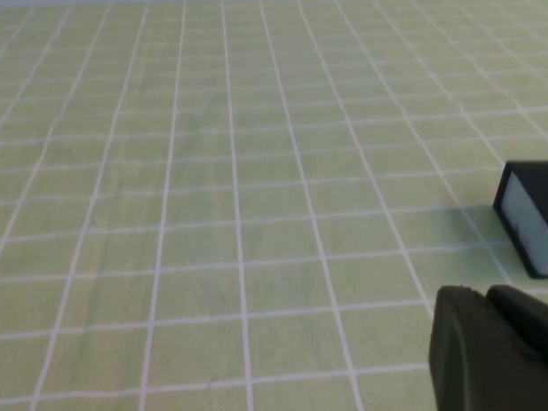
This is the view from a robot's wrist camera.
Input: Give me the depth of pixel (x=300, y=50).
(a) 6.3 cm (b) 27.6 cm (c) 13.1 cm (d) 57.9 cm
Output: (d) 57.9 cm
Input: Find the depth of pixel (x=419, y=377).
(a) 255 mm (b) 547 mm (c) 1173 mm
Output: (a) 255 mm
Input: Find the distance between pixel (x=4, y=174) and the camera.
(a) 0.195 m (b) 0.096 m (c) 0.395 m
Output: (c) 0.395 m
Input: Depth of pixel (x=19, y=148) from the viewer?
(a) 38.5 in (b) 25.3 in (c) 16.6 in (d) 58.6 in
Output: (c) 16.6 in
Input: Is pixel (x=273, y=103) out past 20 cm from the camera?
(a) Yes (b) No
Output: (a) Yes
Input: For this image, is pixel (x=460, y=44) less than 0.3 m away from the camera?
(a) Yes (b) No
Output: (b) No
